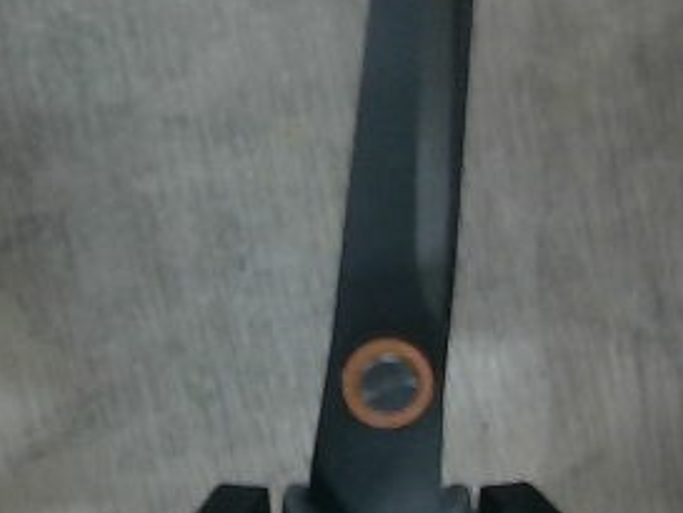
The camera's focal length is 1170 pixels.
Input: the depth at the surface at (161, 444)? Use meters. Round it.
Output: Roughly 0.19 meters.
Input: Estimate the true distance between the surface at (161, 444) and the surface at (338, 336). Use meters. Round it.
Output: About 0.07 meters apart.
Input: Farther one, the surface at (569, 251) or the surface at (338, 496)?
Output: That's the surface at (569, 251).
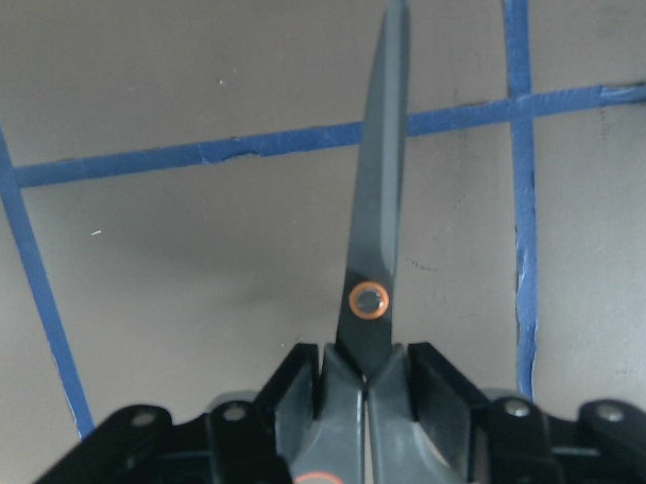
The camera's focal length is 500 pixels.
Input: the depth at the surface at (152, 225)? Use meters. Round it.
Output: Roughly 0.24 meters.
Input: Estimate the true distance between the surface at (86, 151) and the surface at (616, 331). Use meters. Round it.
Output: About 0.28 meters apart.
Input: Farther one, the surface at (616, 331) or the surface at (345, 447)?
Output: That's the surface at (616, 331).
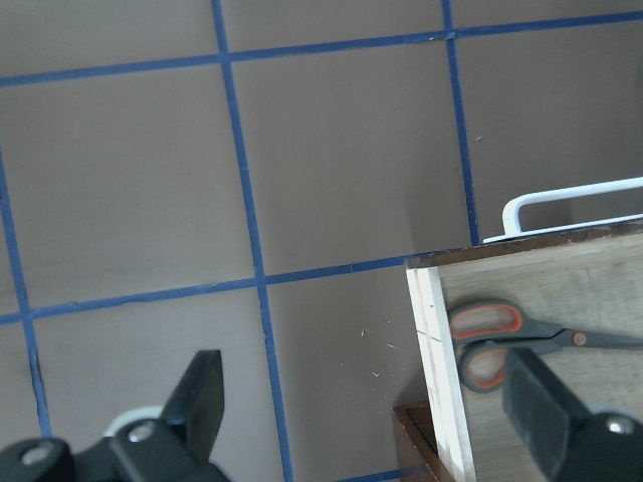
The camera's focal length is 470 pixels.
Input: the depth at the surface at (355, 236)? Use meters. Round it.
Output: Roughly 0.50 meters.
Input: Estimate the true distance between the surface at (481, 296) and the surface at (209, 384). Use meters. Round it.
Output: About 0.33 meters apart.
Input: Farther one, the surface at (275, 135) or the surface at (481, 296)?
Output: That's the surface at (275, 135).
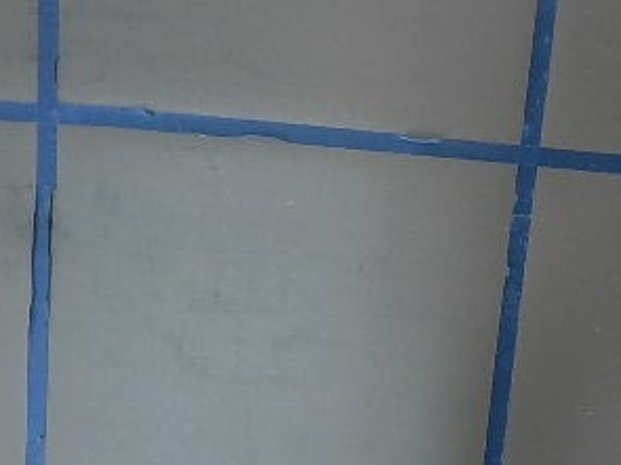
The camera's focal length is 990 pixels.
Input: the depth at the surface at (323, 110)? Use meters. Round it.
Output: Roughly 0.49 meters.
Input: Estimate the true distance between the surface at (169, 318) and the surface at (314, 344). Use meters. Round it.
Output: About 0.08 meters apart.
